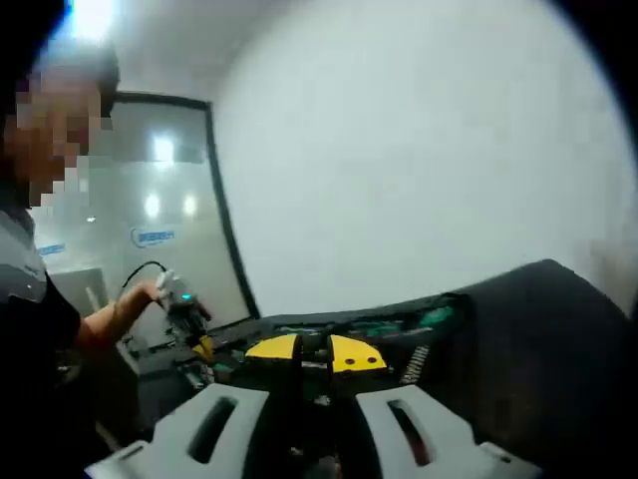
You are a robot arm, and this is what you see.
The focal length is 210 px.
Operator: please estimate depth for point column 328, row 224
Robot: That's 28.3 inches.
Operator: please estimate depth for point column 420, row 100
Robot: That's 18.0 inches.
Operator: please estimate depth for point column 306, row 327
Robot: That's 20.6 inches.
